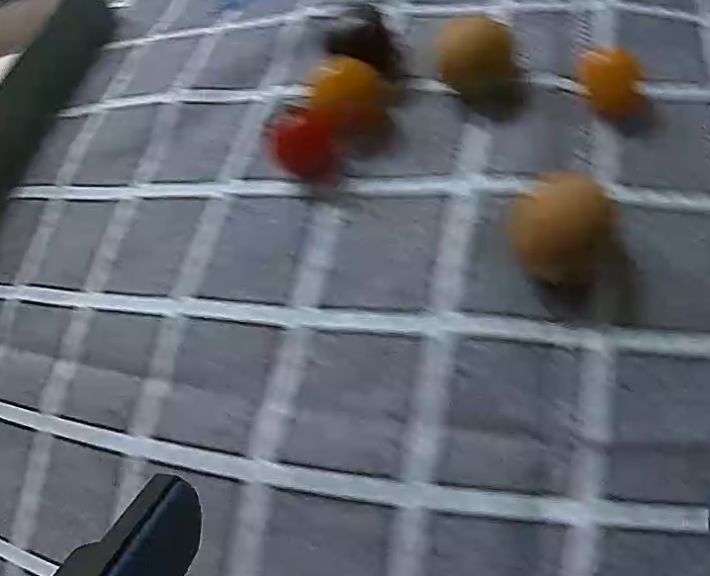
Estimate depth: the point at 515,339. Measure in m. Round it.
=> About 0.14 metres
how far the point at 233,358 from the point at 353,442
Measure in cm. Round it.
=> About 4 centimetres
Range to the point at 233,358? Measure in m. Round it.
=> About 0.16 metres
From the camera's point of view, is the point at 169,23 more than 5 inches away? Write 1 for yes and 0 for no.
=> 1
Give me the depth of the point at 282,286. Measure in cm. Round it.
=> About 17 centimetres
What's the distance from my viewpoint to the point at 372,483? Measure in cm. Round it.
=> About 14 centimetres
